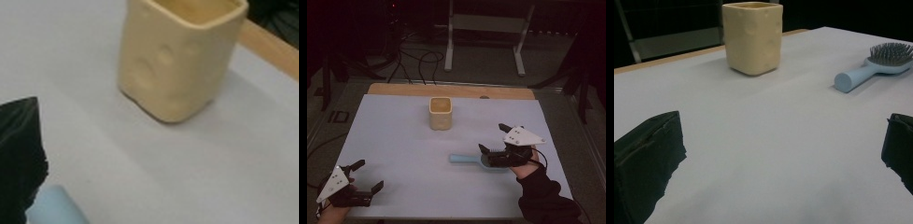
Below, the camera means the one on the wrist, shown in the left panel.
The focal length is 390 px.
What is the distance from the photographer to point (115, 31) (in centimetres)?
46.3

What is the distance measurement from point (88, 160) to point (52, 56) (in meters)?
0.142

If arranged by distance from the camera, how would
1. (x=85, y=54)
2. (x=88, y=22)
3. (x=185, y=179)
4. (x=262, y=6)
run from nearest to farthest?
1. (x=185, y=179)
2. (x=85, y=54)
3. (x=88, y=22)
4. (x=262, y=6)

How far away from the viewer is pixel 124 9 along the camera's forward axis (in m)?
0.503

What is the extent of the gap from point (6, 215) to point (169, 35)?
0.241 m

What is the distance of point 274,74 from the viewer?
452mm

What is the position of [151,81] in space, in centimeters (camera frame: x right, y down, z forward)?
(0.2, -2.7, 33.8)

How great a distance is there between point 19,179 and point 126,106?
11.60 inches

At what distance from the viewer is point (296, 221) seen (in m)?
0.310

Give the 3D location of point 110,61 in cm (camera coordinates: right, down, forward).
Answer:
(-4.2, -5.4, 42.0)

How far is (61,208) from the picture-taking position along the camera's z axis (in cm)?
26.6

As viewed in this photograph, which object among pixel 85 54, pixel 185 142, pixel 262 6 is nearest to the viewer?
pixel 185 142

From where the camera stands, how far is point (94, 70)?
15.93 inches

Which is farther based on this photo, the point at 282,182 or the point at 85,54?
the point at 85,54

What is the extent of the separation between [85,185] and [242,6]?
0.194 metres

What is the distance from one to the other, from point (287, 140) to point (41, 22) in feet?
0.986

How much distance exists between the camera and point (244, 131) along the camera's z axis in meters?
0.375

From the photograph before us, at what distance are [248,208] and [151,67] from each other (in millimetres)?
140

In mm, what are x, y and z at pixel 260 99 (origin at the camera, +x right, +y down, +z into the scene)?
(120, -14, 414)

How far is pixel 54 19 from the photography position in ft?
1.513

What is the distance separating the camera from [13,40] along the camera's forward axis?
0.421 metres

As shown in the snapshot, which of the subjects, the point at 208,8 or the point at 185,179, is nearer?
the point at 185,179
